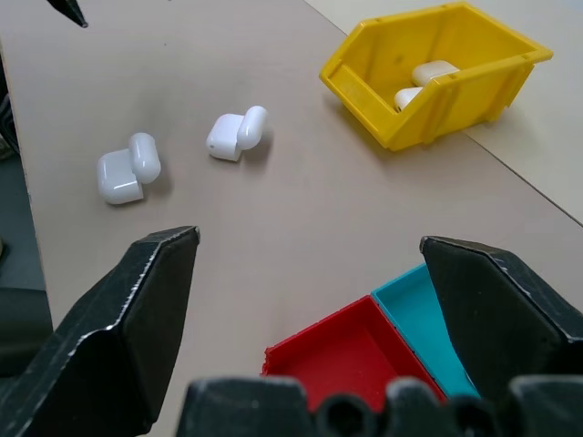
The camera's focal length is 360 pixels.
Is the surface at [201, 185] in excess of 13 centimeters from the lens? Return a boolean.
true
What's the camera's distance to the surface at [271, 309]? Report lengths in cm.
around 22.9 centimeters
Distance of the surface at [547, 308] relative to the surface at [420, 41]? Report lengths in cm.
around 37.5 centimeters
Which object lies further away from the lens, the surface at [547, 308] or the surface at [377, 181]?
the surface at [377, 181]
